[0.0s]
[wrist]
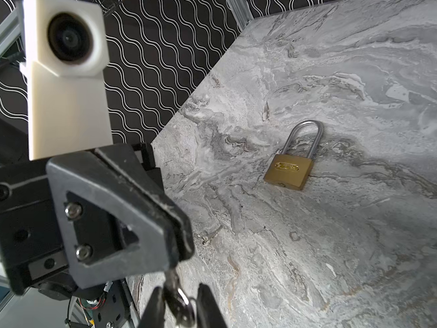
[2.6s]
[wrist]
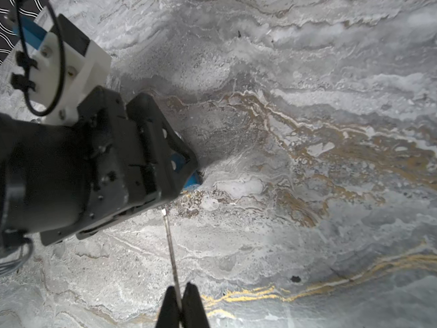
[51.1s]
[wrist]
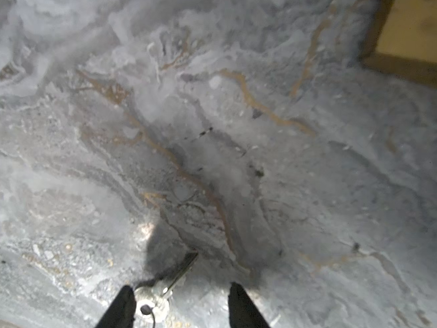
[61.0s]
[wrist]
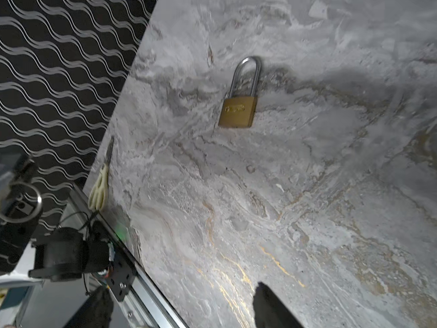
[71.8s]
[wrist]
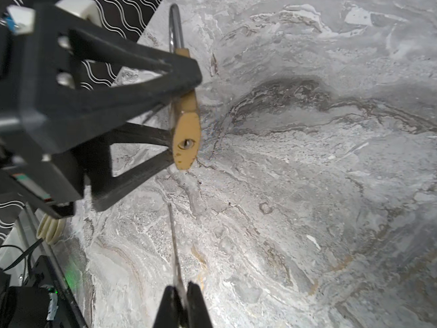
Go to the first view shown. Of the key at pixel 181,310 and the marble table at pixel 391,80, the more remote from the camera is the marble table.
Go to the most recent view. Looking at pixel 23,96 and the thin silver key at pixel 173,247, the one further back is the thin silver key at pixel 173,247.
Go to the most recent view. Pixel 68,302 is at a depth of 0.303m.
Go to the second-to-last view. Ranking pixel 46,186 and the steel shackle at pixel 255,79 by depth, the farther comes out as pixel 46,186.
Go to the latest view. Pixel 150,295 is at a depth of 0.257m.
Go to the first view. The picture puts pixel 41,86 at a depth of 0.103m.
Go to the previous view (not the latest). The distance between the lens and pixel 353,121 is 0.297m.
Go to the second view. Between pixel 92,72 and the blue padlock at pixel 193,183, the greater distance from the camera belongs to the blue padlock at pixel 193,183.
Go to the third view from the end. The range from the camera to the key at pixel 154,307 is 0.106m.
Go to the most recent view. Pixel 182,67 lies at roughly 0.112m from the camera.
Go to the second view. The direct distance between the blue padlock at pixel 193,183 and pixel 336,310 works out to 0.125m.
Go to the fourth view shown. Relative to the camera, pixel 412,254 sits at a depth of 0.243m.
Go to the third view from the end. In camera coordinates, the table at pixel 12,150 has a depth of 0.093m.
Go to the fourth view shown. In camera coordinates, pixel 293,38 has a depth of 0.366m.
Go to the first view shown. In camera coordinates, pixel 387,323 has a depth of 0.228m.
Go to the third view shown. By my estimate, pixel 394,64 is 0.090m from the camera.
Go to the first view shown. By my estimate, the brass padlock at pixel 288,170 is 0.349m from the camera.
